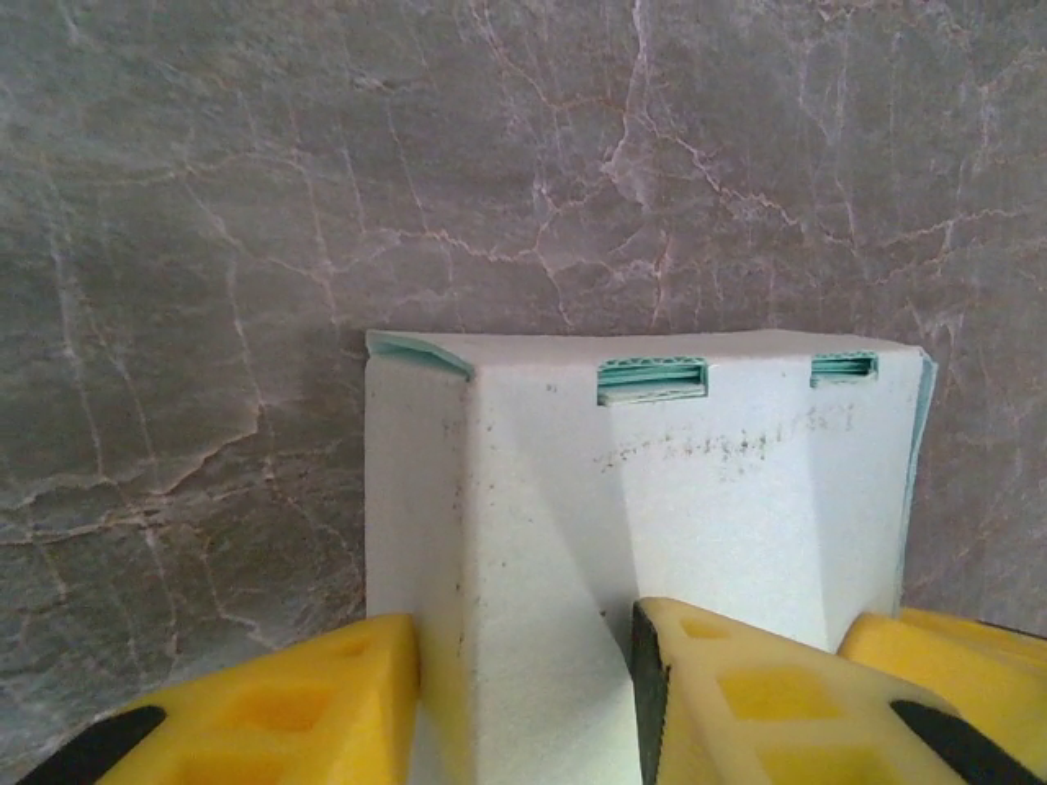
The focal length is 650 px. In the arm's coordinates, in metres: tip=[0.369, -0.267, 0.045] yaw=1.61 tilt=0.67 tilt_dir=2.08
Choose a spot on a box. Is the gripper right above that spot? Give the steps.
Box: at (656, 491)
Going straight down, the gripper lands at: (523, 632)
Error right in the picture ≈ 0.016 m
Error up in the picture ≈ 0.020 m
Picture right, in the arm's axes = (cos(yaw), sin(yaw)) = (cos(1.61), sin(1.61)) = (-0.039, 0.999)
Picture up, in the arm's axes = (-sin(yaw), cos(yaw)) = (-0.999, -0.039)
Move = error right · picture right + error up · picture up = 0.016 · (-0.039, 0.999) + 0.020 · (-0.999, -0.039) = (-0.021, 0.015) m
Target = tip + move = (0.369, -0.267) + (-0.021, 0.015) = (0.348, -0.252) m
Length of the move = √((-0.021)² + 0.015²) = 0.026 m
Lined up (within 0.02 m)? 0.026 ≥ 0.02, so no
